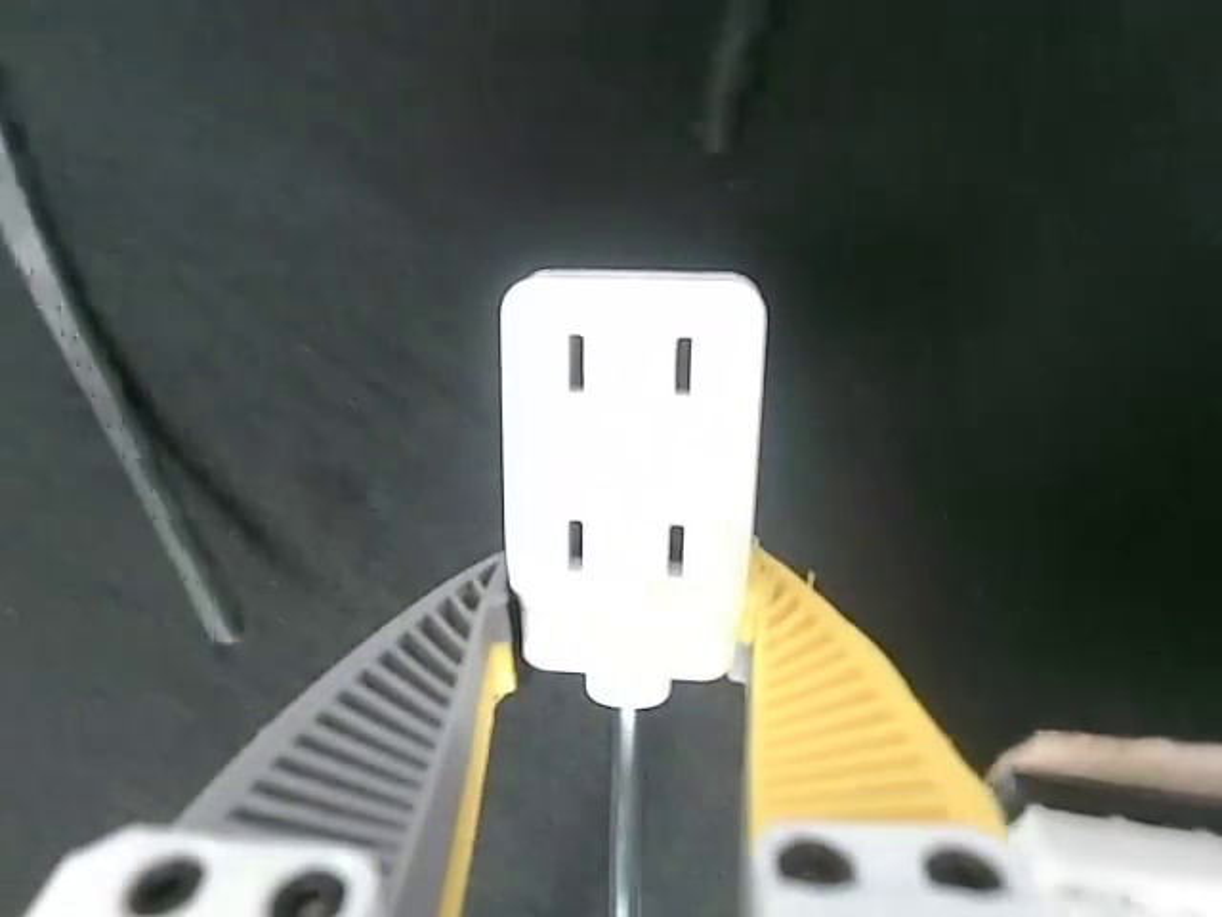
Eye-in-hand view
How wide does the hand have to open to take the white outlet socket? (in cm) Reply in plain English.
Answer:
The width of the white outlet socket is 3.3 centimetres.
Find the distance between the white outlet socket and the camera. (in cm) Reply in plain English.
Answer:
The white outlet socket has a depth from the camera of 11.2 centimetres.
